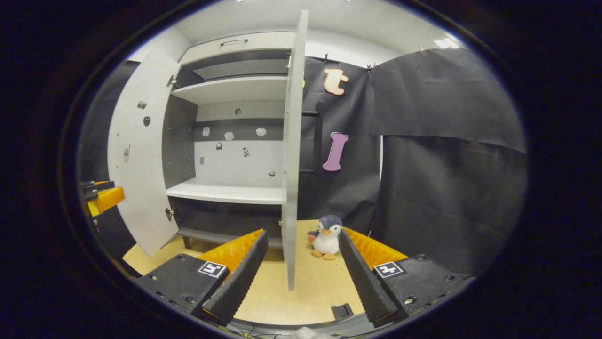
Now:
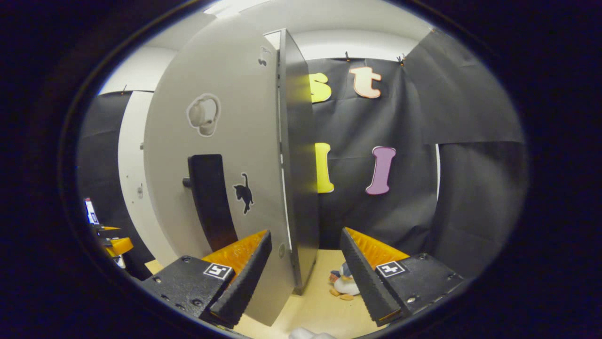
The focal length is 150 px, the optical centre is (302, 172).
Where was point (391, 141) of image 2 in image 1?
[345, 129]
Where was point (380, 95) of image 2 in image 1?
[343, 93]
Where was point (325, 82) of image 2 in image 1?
[303, 76]
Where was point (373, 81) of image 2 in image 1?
[341, 81]
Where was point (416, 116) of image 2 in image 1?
[369, 113]
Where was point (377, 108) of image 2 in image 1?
[338, 103]
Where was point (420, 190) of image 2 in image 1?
[365, 171]
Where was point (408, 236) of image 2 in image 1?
[359, 209]
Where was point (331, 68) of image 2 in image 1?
[309, 65]
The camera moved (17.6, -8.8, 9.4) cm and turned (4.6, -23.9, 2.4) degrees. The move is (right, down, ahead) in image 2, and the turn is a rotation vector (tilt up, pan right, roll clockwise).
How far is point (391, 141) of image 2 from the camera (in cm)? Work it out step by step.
Match in image 1: (345, 129)
Lens distortion: too large to triangulate
Depth by eye ~ 68.8 cm
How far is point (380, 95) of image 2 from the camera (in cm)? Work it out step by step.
Match in image 1: (343, 93)
Lens distortion: too large to triangulate
Depth by eye ~ 67.3 cm
